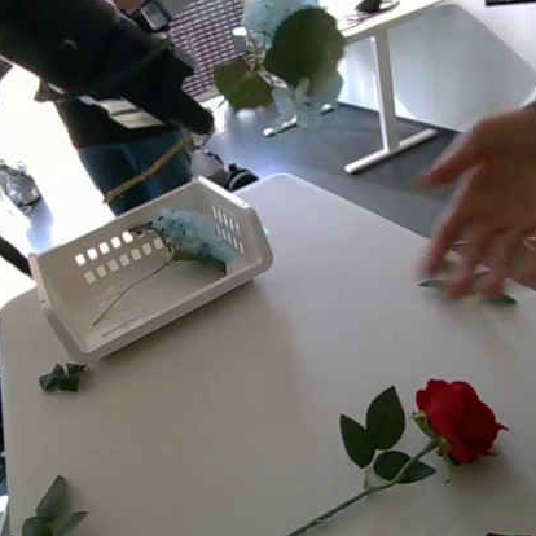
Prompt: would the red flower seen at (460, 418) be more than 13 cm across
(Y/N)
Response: N.

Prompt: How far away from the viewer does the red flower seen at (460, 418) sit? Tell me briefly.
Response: The depth is 48.5 cm.

